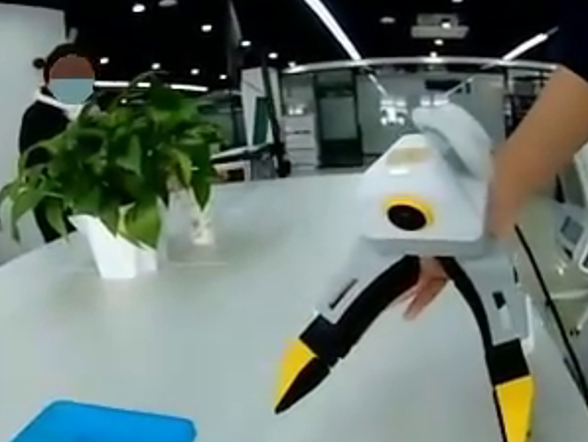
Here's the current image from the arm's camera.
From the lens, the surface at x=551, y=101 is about 27.9 cm away.
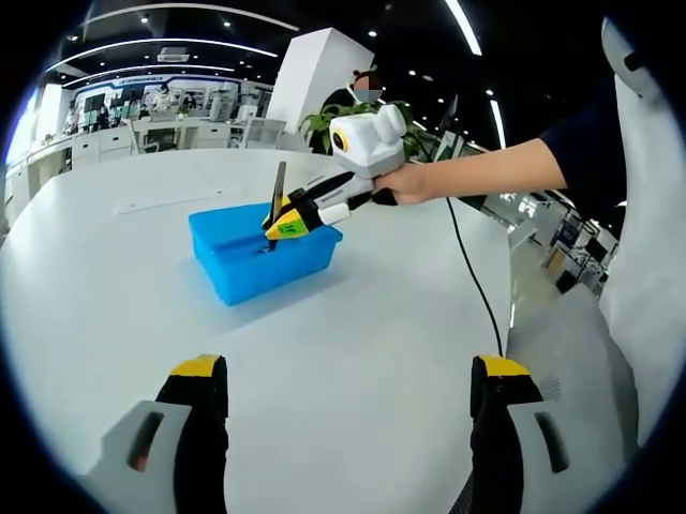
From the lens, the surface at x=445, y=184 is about 25.1 cm away.
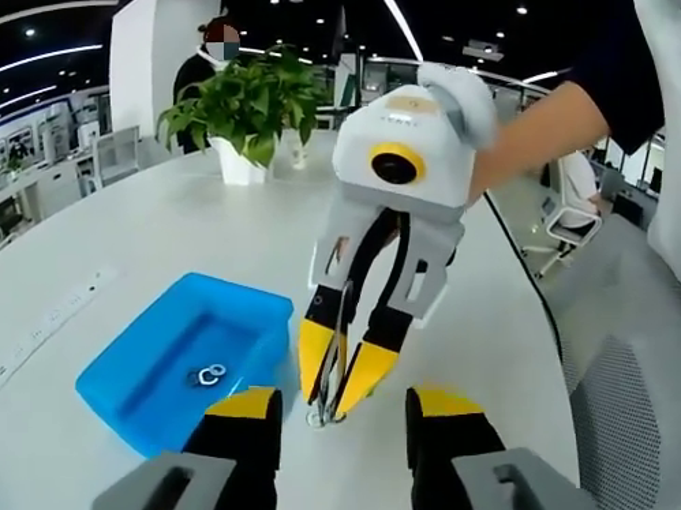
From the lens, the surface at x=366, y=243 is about 17.5 cm away.
